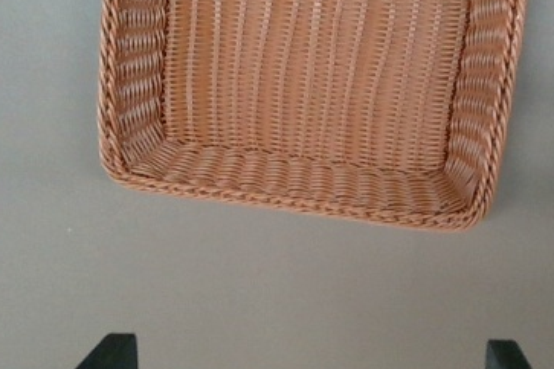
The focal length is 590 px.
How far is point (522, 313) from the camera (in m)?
0.60
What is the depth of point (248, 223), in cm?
58.6
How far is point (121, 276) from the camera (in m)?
0.60
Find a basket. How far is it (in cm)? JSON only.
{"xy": [305, 64], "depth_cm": 54.7}
